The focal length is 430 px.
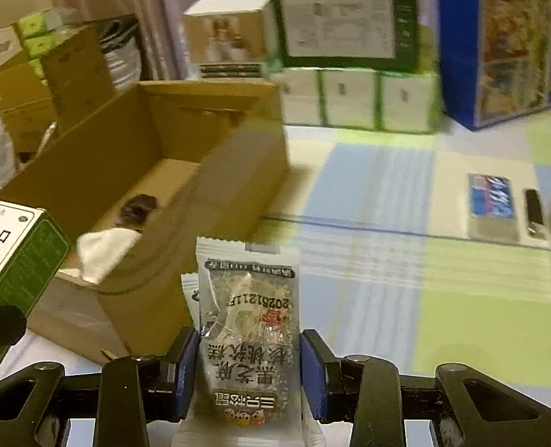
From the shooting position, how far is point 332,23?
1.836 feet

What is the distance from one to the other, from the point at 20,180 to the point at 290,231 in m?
0.309

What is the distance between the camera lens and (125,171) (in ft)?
1.913

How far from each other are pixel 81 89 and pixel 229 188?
115.8cm

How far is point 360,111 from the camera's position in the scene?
631 millimetres

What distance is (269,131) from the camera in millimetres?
493

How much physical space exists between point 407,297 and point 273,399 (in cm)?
30.3

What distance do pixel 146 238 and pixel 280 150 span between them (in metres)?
0.264

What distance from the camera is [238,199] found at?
1.469ft

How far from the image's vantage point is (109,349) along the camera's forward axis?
1.098 feet

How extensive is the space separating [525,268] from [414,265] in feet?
0.405

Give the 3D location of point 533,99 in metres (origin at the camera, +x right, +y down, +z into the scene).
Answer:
(0.433, -0.207, 0.623)

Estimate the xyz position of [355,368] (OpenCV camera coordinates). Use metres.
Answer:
(0.019, 0.034, 0.099)

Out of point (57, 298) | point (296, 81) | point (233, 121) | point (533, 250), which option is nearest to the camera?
point (57, 298)

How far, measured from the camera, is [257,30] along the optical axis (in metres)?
0.628

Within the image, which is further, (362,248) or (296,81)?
(296,81)

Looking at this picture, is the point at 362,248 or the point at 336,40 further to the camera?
the point at 336,40

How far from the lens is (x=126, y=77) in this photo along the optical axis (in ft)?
5.287

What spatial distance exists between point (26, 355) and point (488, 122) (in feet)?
2.281

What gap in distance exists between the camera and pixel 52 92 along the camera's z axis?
1.165m

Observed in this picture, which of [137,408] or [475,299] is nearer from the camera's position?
[137,408]

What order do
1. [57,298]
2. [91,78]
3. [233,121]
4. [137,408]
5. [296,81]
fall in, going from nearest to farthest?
[137,408]
[57,298]
[233,121]
[296,81]
[91,78]

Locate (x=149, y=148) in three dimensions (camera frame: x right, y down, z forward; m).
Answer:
(-0.183, -0.110, 0.620)
